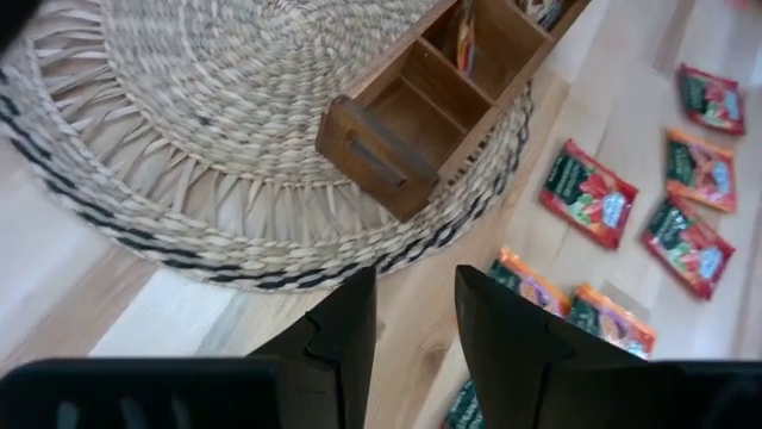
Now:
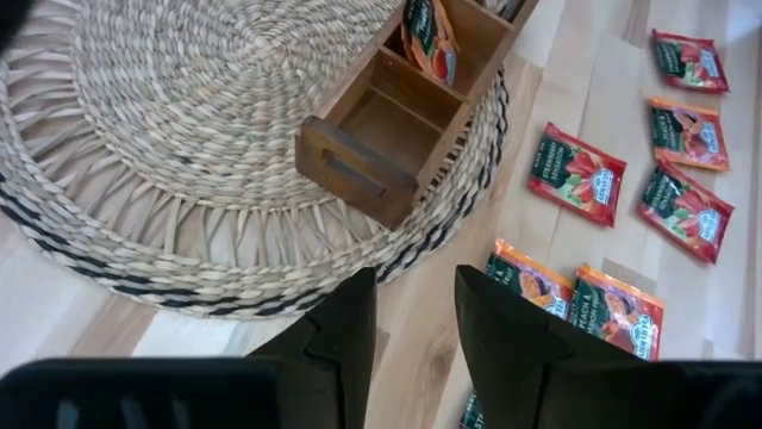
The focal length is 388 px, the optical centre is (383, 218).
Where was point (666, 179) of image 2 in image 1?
[674, 212]
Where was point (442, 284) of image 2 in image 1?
[443, 282]
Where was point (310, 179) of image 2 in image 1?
[327, 159]
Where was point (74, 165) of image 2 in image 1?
[91, 109]
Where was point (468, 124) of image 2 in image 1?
[491, 129]
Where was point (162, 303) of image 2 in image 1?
[164, 261]
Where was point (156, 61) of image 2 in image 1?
[188, 17]
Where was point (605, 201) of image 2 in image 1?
[613, 225]
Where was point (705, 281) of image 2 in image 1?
[698, 317]
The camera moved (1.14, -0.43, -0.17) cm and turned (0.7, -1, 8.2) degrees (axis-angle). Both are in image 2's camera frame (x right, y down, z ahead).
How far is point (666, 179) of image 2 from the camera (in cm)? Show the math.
Match in image 1: (674, 212)
Lens distortion: small
With the camera's turn undone = (674, 212) rotated by (-0.7, 1, -8.2) degrees = (681, 174)
Disparity in x = 681 - 666 = 15 px
Pixels from centre = 681 - 383 = 298 px
Depth = (focal length * move right - pixels from centre * move ahead) / disparity = (388 * 1.14 - 298 * (-0.17)) / 15 = (442.32 - (-50.66)) / 15 = 492.98 / 15 = 32.9 cm
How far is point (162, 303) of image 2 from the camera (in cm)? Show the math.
Match in image 1: (164, 261)
Lens distortion: small
With the camera's turn undone = (164, 261) rotated by (-0.7, 1, -8.2) degrees = (181, 295)
Disparity in x = 181 - 162 = 19 px
Pixels from centre = 181 - 383 = -202 px
Depth = (focal length * move right - pixels from centre * move ahead) / disparity = (388 * 1.14 - (-202) * (-0.17)) / 19 = (442.32 - 34.34) / 19 = 407.98 / 19 = 21.5 cm
